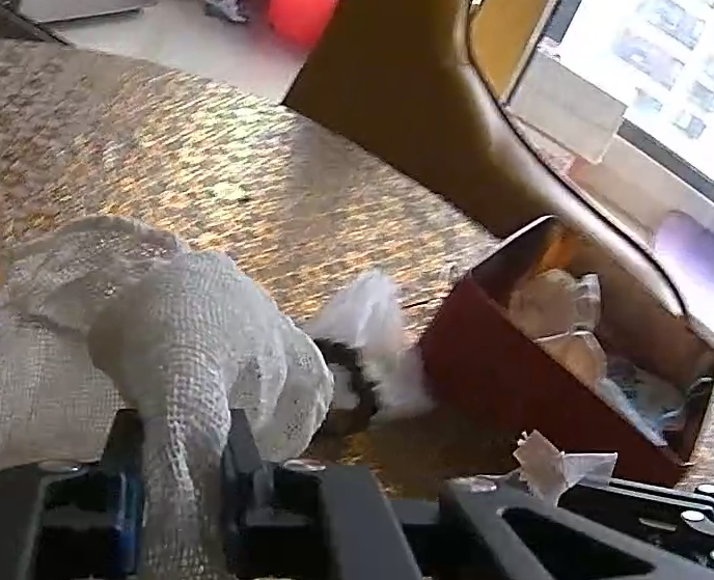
[request] The white gauze cloth @ (x=156, y=331) is how far from the spot at pixel (x=504, y=557)?
[reply] 7.1 centimetres
[request] Which of the white gauze cloth @ (x=156, y=331) and the red box @ (x=518, y=382) is at the front, depth-wise?
[reply] the white gauze cloth
[request] For this image, determine the depth of the spot at pixel (x=519, y=366).
[reply] 42.9 centimetres
[request] Is it more than 20 centimetres from the camera to the spot at pixel (x=554, y=524)?
[reply] no
[request] From the camera, how far is the spot at pixel (x=667, y=145)?
[reply] 245.6 centimetres
